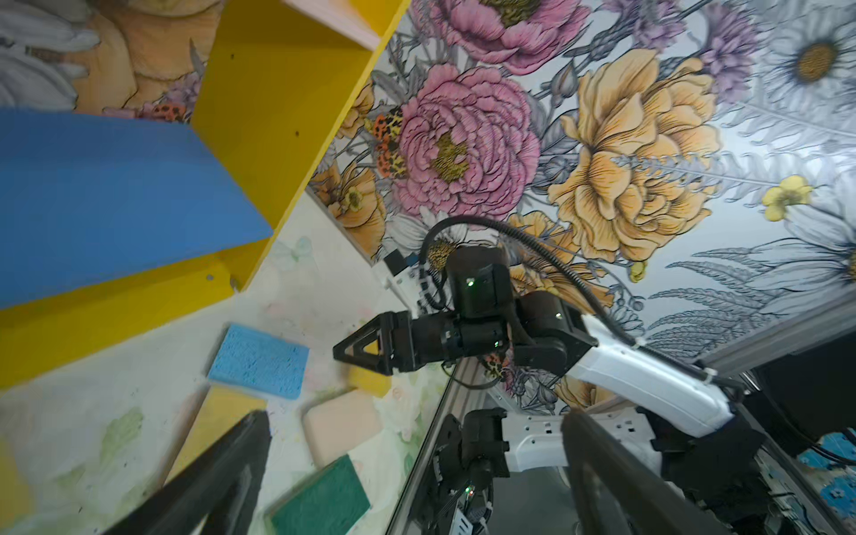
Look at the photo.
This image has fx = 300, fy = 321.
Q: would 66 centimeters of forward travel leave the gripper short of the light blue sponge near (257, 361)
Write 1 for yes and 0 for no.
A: 0
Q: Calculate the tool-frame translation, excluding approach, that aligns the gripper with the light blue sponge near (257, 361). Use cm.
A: The sideways and vertical offset from the gripper's axis to the light blue sponge near (257, 361) is 23 centimeters to the left and 23 centimeters down.
